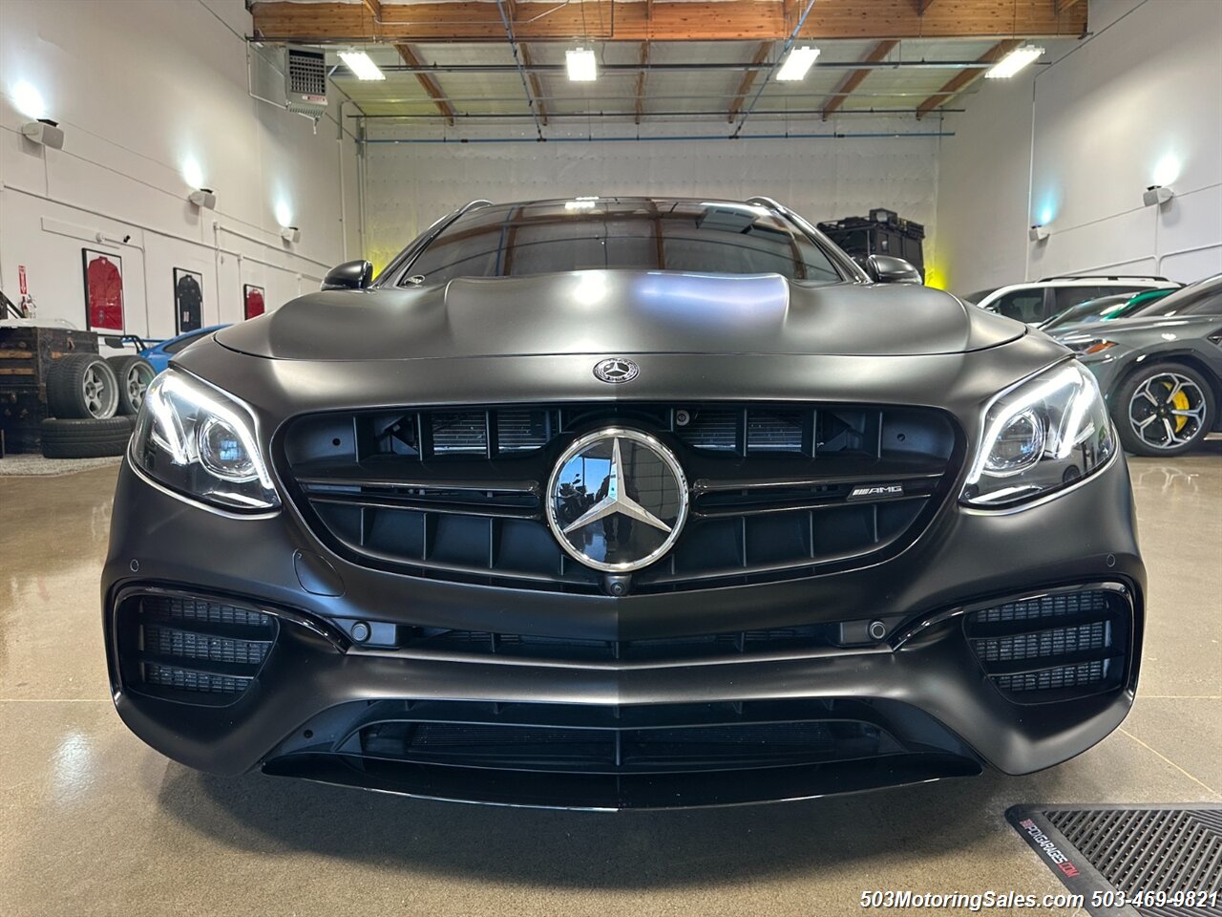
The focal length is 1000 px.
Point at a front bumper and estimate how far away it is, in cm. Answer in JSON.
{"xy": [629, 693], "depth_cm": 159.8}
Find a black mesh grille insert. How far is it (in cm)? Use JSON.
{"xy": [718, 446], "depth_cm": 175.9}
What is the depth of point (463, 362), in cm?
176.7
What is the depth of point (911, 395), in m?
1.726
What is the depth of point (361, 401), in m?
1.715
